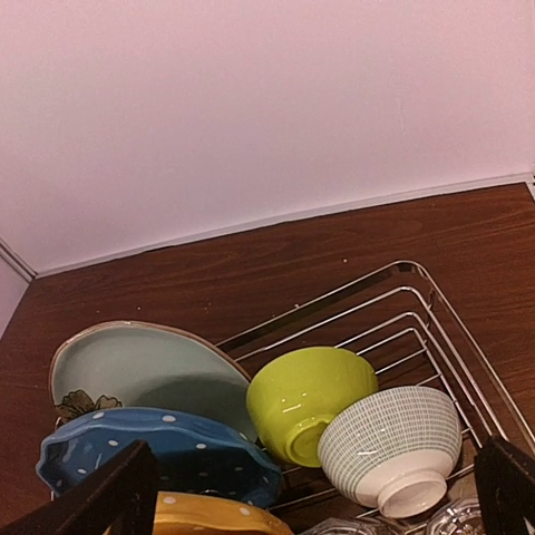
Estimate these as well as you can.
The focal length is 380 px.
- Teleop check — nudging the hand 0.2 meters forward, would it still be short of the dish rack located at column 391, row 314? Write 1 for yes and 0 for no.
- 1
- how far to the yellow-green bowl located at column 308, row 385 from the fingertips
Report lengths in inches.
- roughly 6.8 inches
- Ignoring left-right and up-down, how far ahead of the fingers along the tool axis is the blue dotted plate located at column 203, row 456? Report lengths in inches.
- roughly 4.1 inches
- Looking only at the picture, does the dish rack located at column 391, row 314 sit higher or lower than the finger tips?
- higher
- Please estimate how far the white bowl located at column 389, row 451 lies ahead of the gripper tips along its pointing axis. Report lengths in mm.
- roughly 88 millimeters
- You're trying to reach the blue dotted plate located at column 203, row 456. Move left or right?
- left
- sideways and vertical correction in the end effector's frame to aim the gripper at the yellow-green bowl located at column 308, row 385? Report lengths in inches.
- 0.2 inches left, 3.8 inches down
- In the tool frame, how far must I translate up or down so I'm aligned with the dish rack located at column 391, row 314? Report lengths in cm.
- 12.8 centimeters down
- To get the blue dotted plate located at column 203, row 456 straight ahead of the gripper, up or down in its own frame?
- down
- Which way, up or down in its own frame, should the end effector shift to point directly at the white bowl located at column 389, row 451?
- down
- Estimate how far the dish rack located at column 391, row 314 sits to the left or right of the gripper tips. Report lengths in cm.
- 8.5 centimeters right
